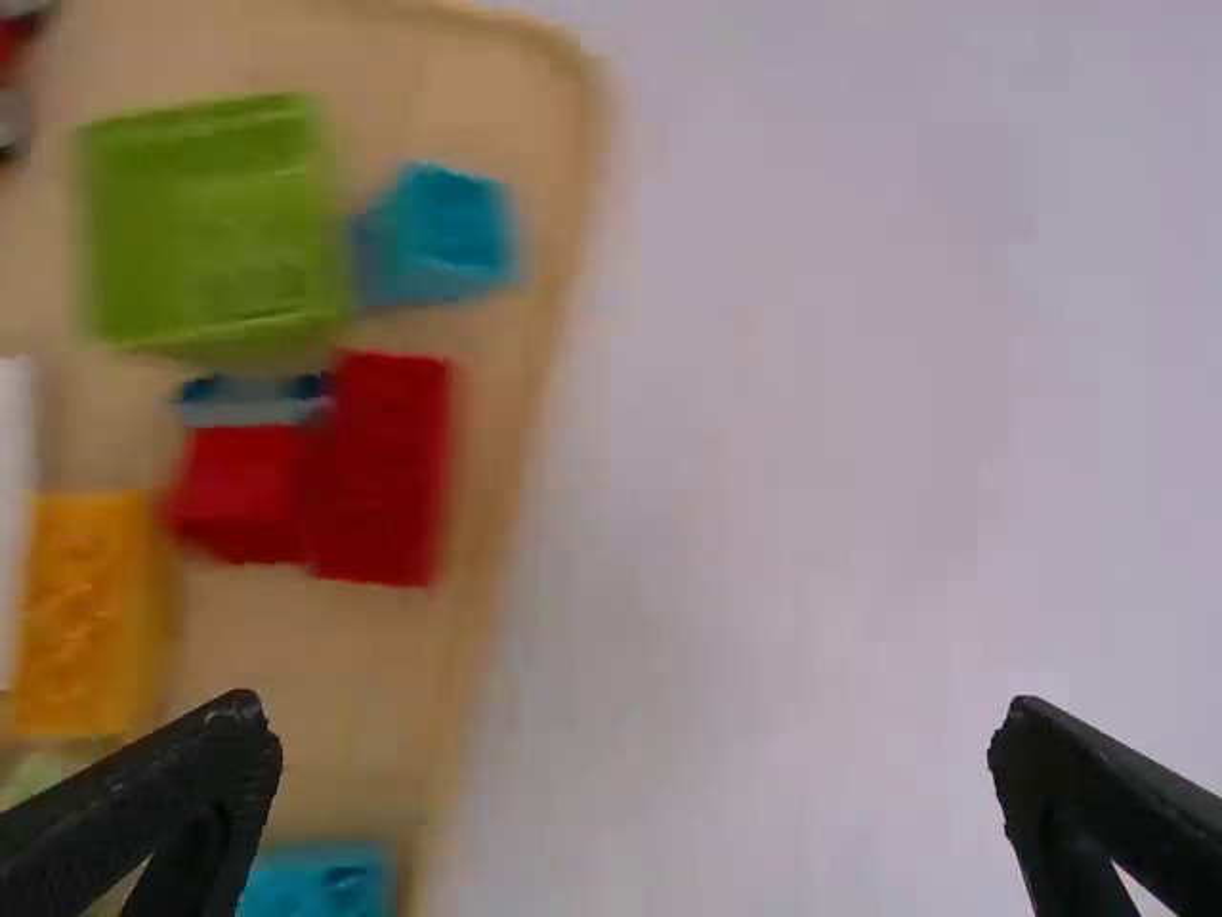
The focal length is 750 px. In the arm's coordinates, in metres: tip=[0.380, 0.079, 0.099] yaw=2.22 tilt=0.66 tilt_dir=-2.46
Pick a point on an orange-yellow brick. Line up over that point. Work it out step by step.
Orange-yellow brick: pixel (86, 612)
Spot straight below the gripper: (641, 669)
Offset right in the picture: about -0.152 m
Offset up in the picture: about 0.016 m
Picture right, in the arm's axes = (cos(yaw), sin(yaw)) = (cos(2.22), sin(2.22)) = (-0.605, 0.797)
Picture up, in the arm's axes = (-sin(yaw), cos(yaw)) = (-0.797, -0.605)
Move = offset right * picture right + offset up * picture up = -0.152 * (-0.605, 0.797) + 0.016 * (-0.797, -0.605) = (0.079, -0.131) m
New position = tip + move = (0.380, 0.079) + (0.079, -0.131) = (0.459, -0.052) m
Distance to move = sqrt(0.079^2 + (-0.131)^2) = 0.153 m
Already lined up (within 0.02 m)? 0.153 >= 0.02, so no
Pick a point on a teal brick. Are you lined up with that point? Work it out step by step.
Teal brick: pixel (436, 234)
Spot straight below the gripper: (641, 669)
Offset right in the picture: about -0.058 m
Offset up in the picture: about 0.123 m
Picture right, in the arm's axes = (cos(yaw), sin(yaw)) = (cos(2.22), sin(2.22)) = (-0.605, 0.797)
Picture up, in the arm's axes = (-sin(yaw), cos(yaw)) = (-0.797, -0.605)
Move = offset right * picture right + offset up * picture up = -0.058 * (-0.605, 0.797) + 0.123 * (-0.797, -0.605) = (-0.063, -0.121) m
New position = tip + move = (0.380, 0.079) + (-0.063, -0.121) = (0.317, -0.042) m
Distance to move = sqrt((-0.063)^2 + (-0.121)^2) = 0.136 m
Lined up (within 0.02 m)? 0.136 >= 0.02, so no
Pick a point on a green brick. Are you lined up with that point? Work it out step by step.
Green brick: pixel (212, 218)
Spot straight below the gripper: (641, 669)
Offset right in the picture: about -0.124 m
Offset up in the picture: about 0.129 m
Picture right, in the arm's axes = (cos(yaw), sin(yaw)) = (cos(2.22), sin(2.22)) = (-0.605, 0.797)
Picture up, in the arm's axes = (-sin(yaw), cos(yaw)) = (-0.797, -0.605)
Move = offset right * picture right + offset up * picture up = -0.124 * (-0.605, 0.797) + 0.129 * (-0.797, -0.605) = (-0.028, -0.177) m
New position = tip + move = (0.380, 0.079) + (-0.028, -0.177) = (0.352, -0.098) m
Distance to move = sqrt((-0.028)^2 + (-0.177)^2) = 0.179 m
Lined up (within 0.02 m)? 0.179 >= 0.02, so no
